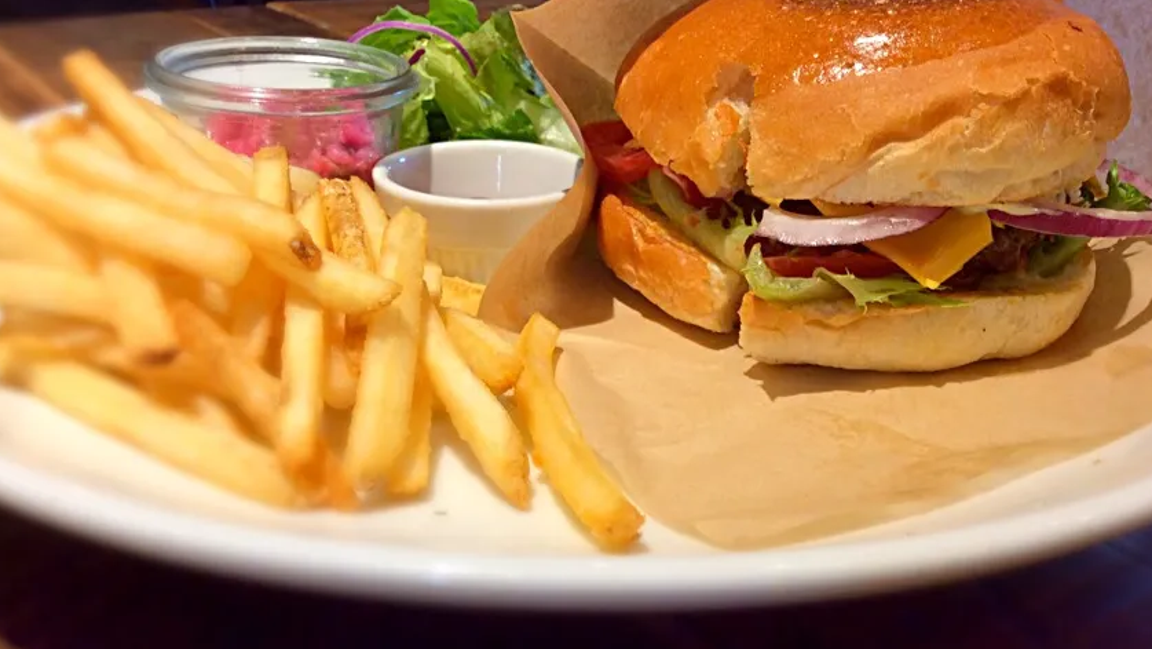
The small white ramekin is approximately 2.1 inches in width.
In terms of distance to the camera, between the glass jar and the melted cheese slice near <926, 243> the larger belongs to the glass jar.
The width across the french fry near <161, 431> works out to 0.3 inches.
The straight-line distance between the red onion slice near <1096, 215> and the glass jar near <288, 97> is 8.4 inches.
